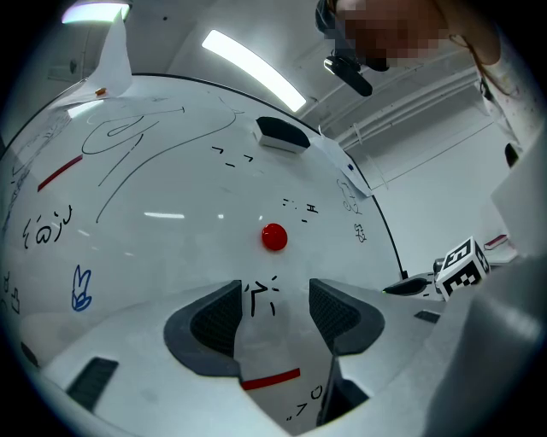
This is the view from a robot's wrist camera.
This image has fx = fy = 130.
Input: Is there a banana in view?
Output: No, there is no banana in view.
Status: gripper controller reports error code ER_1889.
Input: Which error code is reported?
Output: ER_1889
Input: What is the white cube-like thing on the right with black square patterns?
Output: It looks like a cube covered in fiducial markers.
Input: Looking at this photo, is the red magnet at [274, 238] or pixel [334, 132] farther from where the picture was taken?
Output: pixel [334, 132]
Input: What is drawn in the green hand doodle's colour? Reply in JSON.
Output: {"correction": "The hand doodle is blue, not green.", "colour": "blue"}
